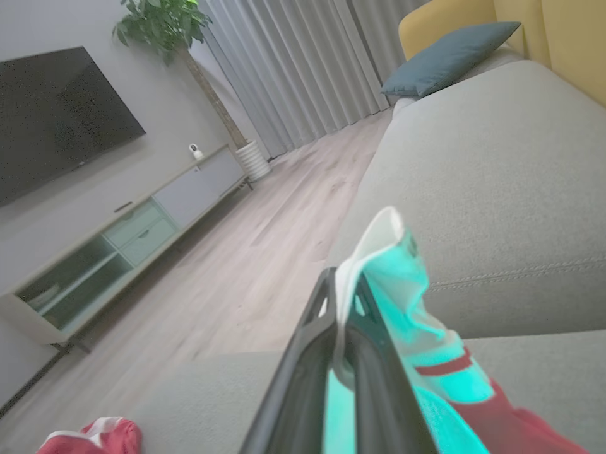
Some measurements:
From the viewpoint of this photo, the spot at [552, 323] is 1.1 ft away.
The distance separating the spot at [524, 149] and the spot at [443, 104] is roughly 1.9 ft.
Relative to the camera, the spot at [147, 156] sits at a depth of 9.2 ft.
